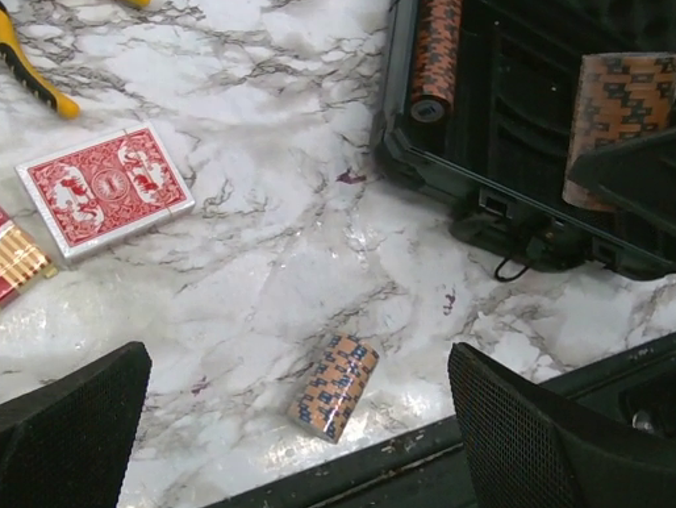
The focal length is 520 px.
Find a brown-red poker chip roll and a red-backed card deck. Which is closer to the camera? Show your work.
Brown-red poker chip roll: pixel (438, 38), depth ~ 41.8 cm
Red-backed card deck: pixel (99, 191), depth ~ 32.6 cm
Depths: 32.6 < 41.8
Answer: red-backed card deck
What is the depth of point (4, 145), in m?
0.326
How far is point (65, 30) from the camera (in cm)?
35.3
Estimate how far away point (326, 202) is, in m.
0.410
